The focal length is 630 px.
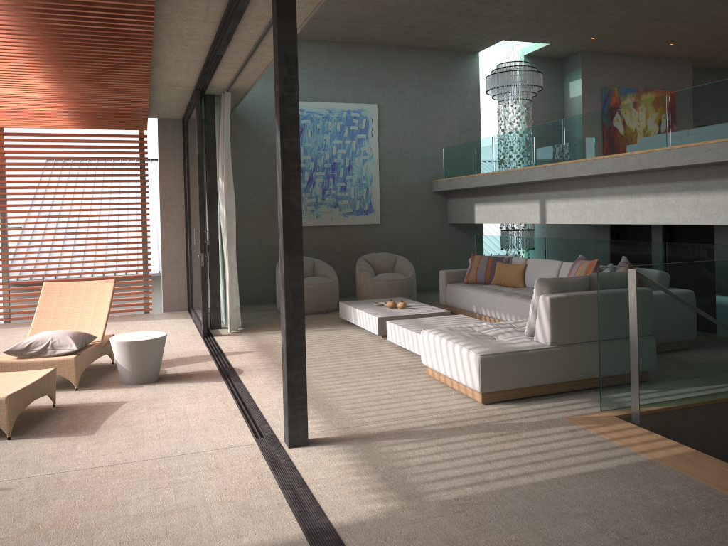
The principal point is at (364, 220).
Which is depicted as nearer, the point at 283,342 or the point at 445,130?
the point at 283,342

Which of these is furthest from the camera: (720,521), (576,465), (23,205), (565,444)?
(23,205)

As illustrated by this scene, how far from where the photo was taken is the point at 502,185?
926 centimetres

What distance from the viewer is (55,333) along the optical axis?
5.45 metres

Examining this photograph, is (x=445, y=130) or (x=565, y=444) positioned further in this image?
(x=445, y=130)

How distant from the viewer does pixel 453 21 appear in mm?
9582

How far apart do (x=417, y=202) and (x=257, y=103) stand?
3228 millimetres

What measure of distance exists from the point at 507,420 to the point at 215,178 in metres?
5.04

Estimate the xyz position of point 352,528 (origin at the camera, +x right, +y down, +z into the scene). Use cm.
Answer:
(-5, 136, 276)

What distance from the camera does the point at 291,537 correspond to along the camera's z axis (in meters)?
2.74

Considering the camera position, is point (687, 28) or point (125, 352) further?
point (687, 28)

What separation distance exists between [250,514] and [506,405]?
2155 mm

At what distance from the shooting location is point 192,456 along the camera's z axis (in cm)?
371

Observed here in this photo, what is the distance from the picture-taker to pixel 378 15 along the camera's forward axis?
9178mm

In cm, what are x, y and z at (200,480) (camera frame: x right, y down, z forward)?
(-87, 139, 336)

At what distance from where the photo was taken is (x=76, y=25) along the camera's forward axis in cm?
438

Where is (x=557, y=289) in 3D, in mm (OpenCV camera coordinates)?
(1478, 530, 4792)

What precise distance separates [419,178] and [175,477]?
818 centimetres

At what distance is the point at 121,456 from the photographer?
375 centimetres

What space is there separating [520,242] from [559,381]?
5.52 m

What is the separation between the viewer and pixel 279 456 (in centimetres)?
362

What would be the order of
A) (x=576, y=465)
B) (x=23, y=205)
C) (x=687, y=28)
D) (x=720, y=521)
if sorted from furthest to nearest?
(x=687, y=28)
(x=23, y=205)
(x=576, y=465)
(x=720, y=521)

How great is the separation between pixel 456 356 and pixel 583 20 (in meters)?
6.97
